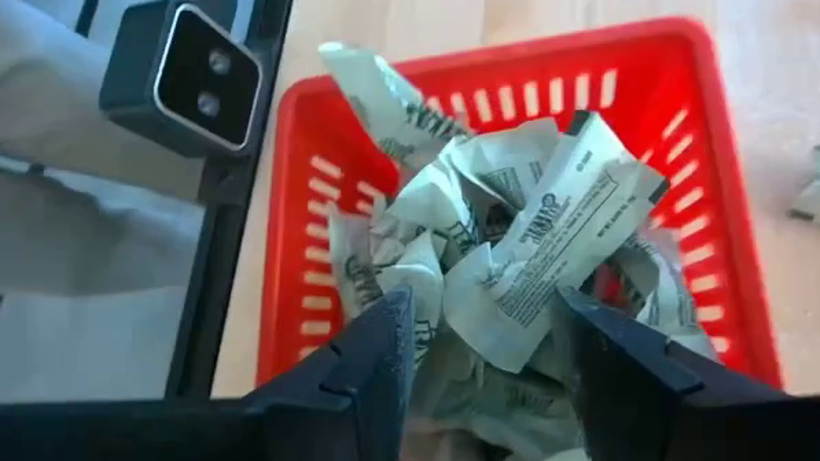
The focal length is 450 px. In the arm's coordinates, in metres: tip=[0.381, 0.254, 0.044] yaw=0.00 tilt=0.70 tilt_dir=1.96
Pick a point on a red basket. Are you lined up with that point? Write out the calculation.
Red basket: pixel (633, 72)
Where the gripper would land if lowered straight down: (490, 302)
Offset right in the image ≈ 0.038 m
Offset up in the image ≈ 0.058 m
Image right, in the arm's axes = (cos(yaw), sin(yaw)) = (cos(0.00), sin(0.00)) = (1.000, 0.000)
Image up, in the arm's axes = (-sin(yaw), cos(yaw)) = (0.000, 1.000)
Move = offset right · image right + offset up · image up = 0.038 · (1.000, 0.000) + 0.058 · (0.000, 1.000) = (0.038, 0.058) m
Target = tip + move = (0.381, 0.254) + (0.038, 0.058) = (0.419, 0.312) m
Distance to move = √(0.038² + 0.058²) = 0.069 m
Lined up (within 0.02 m)? 0.069 ≥ 0.02, so no
